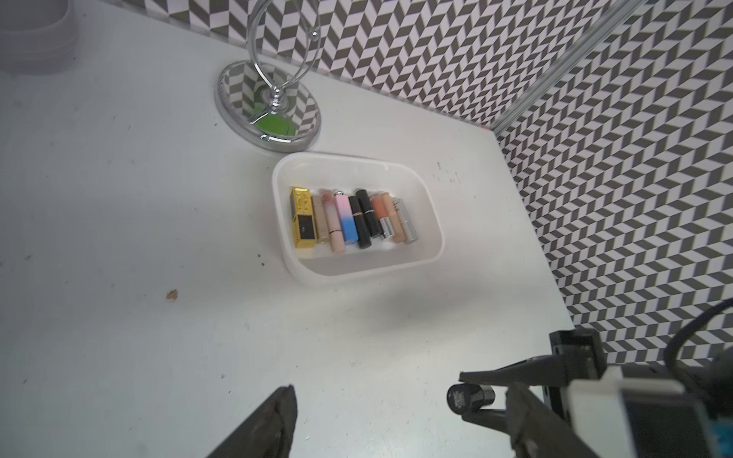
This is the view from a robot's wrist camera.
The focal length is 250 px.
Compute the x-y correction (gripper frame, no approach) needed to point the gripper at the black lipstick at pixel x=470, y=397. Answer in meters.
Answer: Move the gripper 0.062 m right and 0.099 m down.
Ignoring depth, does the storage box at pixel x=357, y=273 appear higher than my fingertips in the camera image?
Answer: Yes.
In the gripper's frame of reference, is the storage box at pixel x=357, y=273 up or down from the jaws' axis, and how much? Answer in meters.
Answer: The gripper's vertical error to the storage box at pixel x=357, y=273, expressed in its own frame, is 0.108 m down.
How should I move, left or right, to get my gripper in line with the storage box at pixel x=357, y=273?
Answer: Left, that's it.
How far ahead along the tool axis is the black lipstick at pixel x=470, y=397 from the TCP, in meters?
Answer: 0.065 m or so.
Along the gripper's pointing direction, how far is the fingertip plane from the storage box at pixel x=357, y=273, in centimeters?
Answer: That'd be 24.3 cm.
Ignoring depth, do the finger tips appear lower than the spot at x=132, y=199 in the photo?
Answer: Yes.
